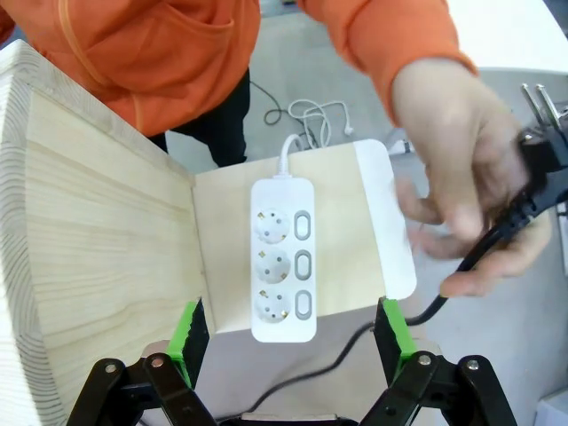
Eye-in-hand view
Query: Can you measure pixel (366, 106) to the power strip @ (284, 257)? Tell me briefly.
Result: Around 129.0 centimetres, point to point.
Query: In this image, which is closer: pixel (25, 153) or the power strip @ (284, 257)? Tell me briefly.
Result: Pixel (25, 153) is closer to the camera.
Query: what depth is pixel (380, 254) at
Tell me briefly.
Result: The depth is 36.9 centimetres.
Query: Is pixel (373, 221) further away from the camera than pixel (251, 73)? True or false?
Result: false
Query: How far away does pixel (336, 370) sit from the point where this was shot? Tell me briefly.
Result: 40.6 centimetres.
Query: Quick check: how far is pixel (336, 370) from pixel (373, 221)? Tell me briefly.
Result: Best guess: 21.0 centimetres.
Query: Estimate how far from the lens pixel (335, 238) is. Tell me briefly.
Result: Roughly 37.5 centimetres from the viewpoint.
